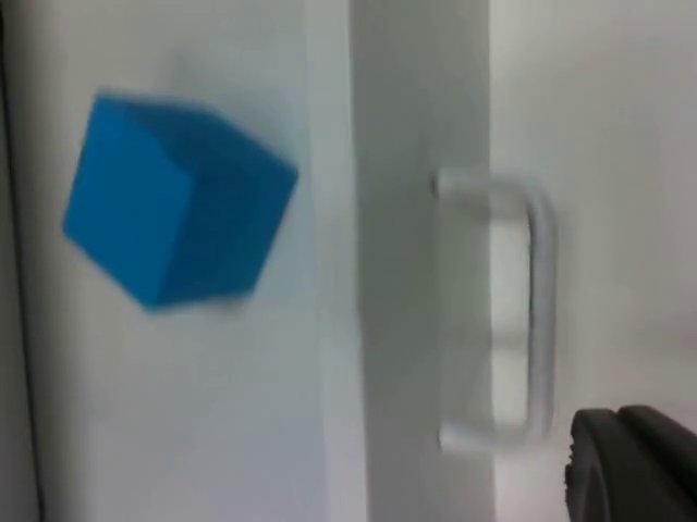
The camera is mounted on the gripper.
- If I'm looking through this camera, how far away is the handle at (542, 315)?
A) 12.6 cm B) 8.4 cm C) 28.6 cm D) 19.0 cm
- D
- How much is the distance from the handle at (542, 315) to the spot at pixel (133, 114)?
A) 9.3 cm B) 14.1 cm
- B
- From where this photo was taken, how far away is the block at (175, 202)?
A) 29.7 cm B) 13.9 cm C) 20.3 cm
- C
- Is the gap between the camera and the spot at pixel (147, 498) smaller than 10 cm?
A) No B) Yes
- A
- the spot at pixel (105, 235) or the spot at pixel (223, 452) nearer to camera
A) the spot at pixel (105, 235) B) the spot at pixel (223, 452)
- A
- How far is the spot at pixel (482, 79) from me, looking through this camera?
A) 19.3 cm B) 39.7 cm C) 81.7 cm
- A
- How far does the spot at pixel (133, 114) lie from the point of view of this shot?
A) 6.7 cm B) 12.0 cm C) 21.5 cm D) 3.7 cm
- C
